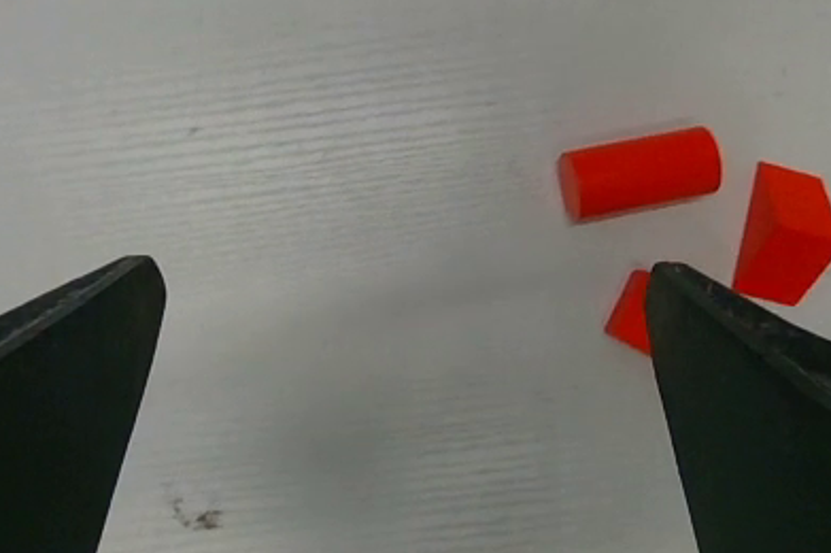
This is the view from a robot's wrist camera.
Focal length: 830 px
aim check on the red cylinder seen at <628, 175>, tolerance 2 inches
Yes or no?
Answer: No.
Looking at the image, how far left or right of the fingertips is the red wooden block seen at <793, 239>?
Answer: Estimate: 4.9 inches right.
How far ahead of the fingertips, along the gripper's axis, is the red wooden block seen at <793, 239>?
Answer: The red wooden block seen at <793, 239> is 3.1 inches ahead.
